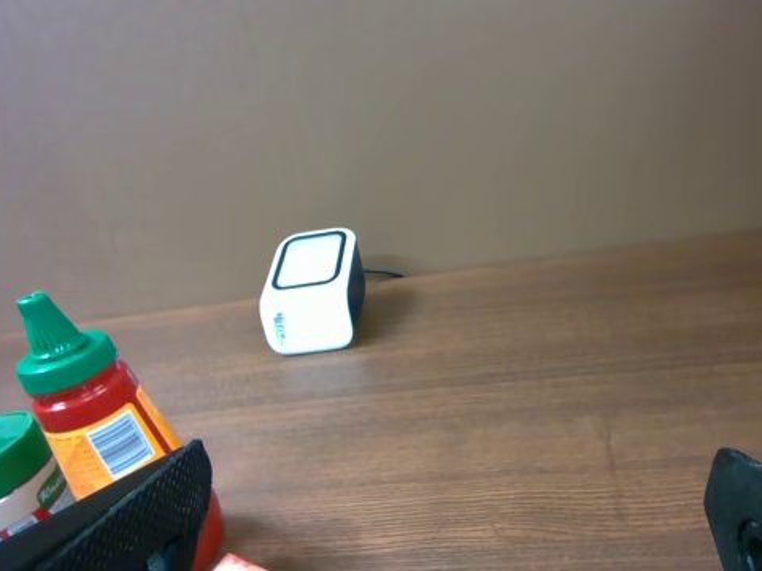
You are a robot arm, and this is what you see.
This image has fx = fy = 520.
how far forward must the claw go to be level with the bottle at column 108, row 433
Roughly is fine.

5 inches

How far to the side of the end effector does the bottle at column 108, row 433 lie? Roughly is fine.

left 7 inches

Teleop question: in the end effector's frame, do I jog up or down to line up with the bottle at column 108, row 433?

down

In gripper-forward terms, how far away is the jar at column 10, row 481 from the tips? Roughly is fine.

6 inches

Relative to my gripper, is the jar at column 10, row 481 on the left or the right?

left

